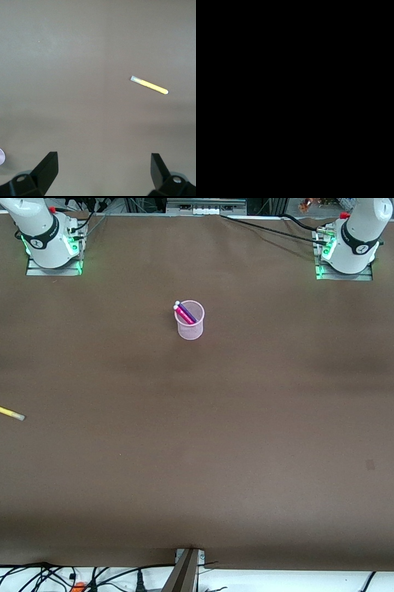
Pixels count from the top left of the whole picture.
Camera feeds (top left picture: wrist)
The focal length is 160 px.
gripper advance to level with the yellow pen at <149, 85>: 0.365 m
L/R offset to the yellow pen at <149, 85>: 0.123 m to the right
